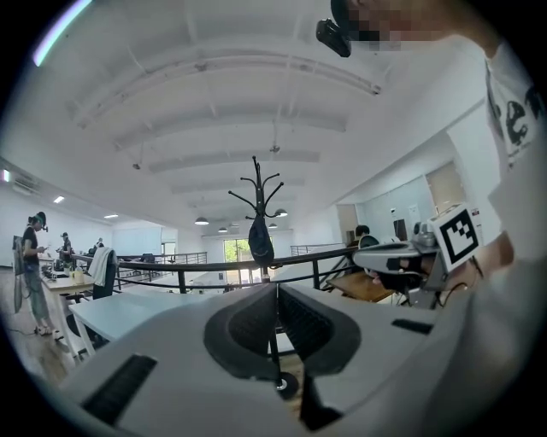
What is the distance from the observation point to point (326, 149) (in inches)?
133.14

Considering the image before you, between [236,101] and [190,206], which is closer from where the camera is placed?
[236,101]

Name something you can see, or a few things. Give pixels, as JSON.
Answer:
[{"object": "ceiling", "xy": [214, 102]}]

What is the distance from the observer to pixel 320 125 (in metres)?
2.429

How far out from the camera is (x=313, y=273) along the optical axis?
1.305 m

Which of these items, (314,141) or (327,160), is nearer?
(314,141)

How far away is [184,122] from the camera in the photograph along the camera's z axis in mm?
1970

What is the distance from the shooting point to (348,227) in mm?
4120

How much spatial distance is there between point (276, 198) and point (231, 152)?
304.7 centimetres

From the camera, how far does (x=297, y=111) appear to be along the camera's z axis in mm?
2137

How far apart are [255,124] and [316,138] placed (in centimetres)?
159.4

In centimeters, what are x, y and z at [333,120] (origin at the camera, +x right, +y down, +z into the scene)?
(133.4, -219.2, 233.5)

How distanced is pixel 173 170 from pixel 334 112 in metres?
4.652

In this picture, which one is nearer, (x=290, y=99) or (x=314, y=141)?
(x=290, y=99)

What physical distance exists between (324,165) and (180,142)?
410.8cm

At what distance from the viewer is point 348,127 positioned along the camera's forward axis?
2.467 meters

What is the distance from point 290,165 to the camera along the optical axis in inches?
158.15

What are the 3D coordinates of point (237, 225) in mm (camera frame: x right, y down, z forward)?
(-2032, 423, 6892)
